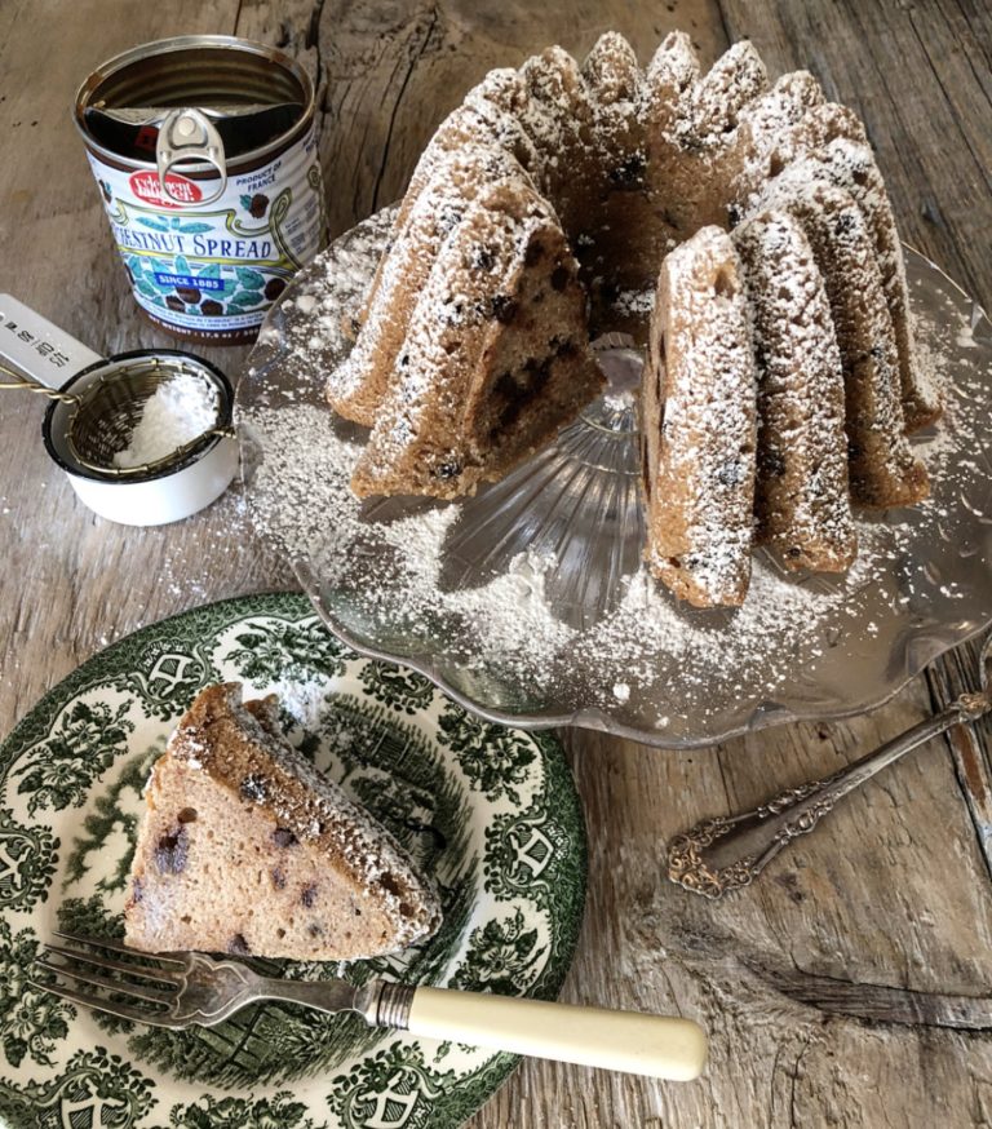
Based on the photo, the length of the fork seen at x=377, y=1005 is estimated at 18.8 centimeters.
A gripper closing on the open tin can seen at x=207, y=177 needs an opening of about 8.0 centimeters.
Seen from the camera, the fork seen at x=377, y=1005 lies at a depth of 46.2 centimeters.
The real-world width of the slice of cake on plate seen at x=264, y=849 is close to 6.5 centimeters.
Measured along its longest side, the open tin can seen at x=207, y=177 is about 11.6 centimeters.
Checking the open tin can seen at x=207, y=177 against the slice of cake on plate seen at x=264, y=849, the farther from the camera turns out to be the open tin can.
